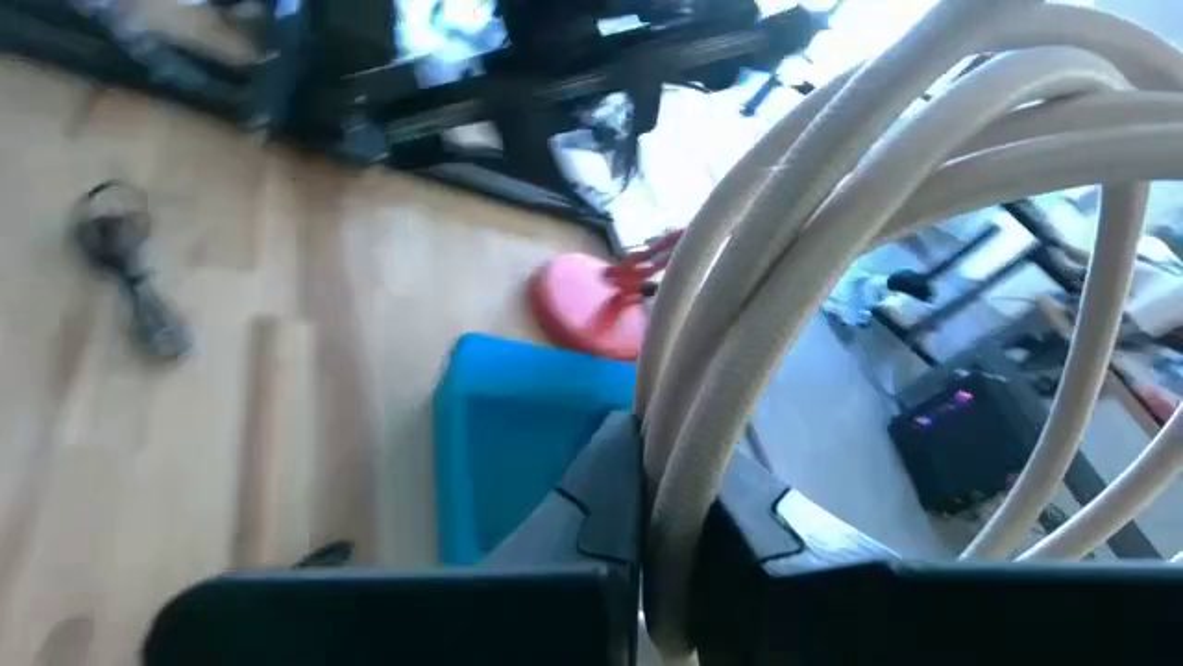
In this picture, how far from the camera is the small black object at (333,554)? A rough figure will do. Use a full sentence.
Looking through the camera, the small black object at (333,554) is about 38 cm away.
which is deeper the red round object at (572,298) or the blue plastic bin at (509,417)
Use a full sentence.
Of the red round object at (572,298) and the blue plastic bin at (509,417), the one with the larger depth is the red round object.
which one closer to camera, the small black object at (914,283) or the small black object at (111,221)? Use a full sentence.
Checking the small black object at (914,283) against the small black object at (111,221), the one with less depth is the small black object at (111,221).
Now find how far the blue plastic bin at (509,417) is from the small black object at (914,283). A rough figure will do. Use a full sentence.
The real-world distance between the small black object at (914,283) and the blue plastic bin at (509,417) is approximately 357 cm.
